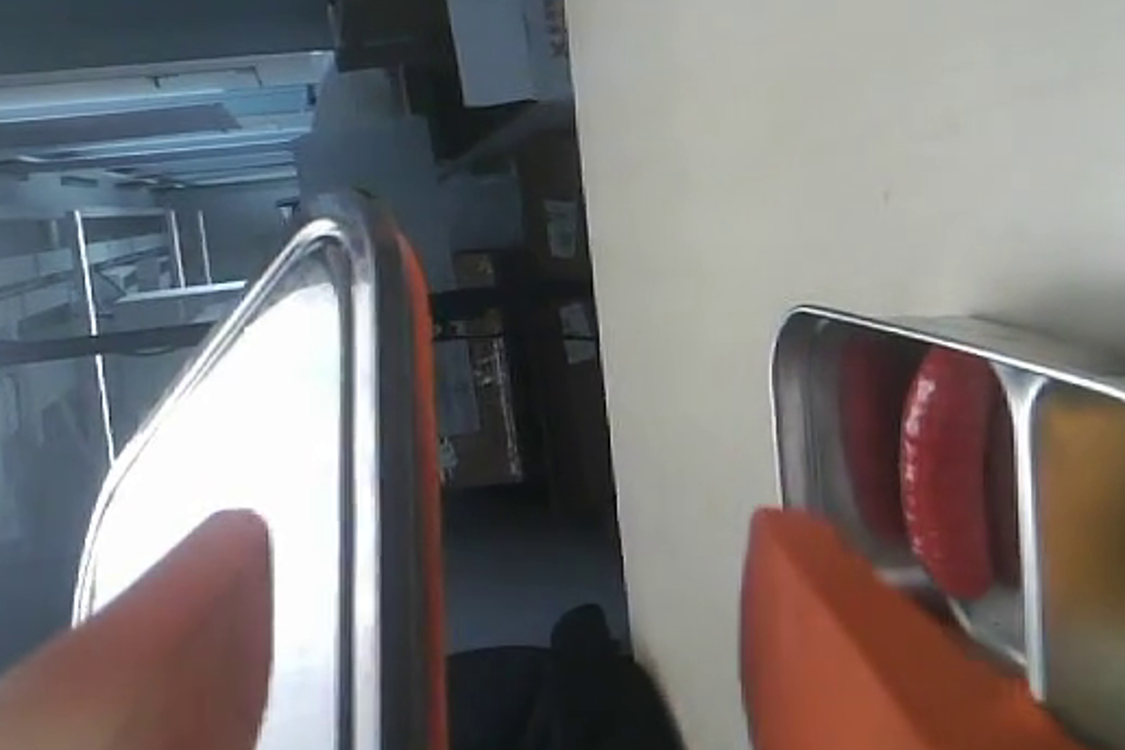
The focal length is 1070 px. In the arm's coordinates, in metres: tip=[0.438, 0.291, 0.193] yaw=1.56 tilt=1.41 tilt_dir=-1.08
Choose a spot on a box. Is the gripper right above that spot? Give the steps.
Box: pixel (788, 391)
Where the gripper would land: right of the picture
Gap right in the picture ~ -0.167 m
Gap up in the picture ~ -0.216 m
Picture right, in the arm's axes = (cos(yaw), sin(yaw)) = (cos(1.56), sin(1.56)) = (0.011, 1.000)
Picture up, in the arm's axes = (-sin(yaw), cos(yaw)) = (-1.000, 0.011)
Move = gap right * picture right + gap up * picture up = -0.167 * (0.011, 1.000) + (-0.216) * (-1.000, 0.011) = (0.214, -0.169) m
New position = tip + move = (0.438, 0.291) + (0.214, -0.169) = (0.652, 0.122) m
Length of the move = sqrt(0.214**2 + (-0.169)**2) = 0.273 m
Lined up (within 0.02 m)? 0.273 >= 0.02, so no
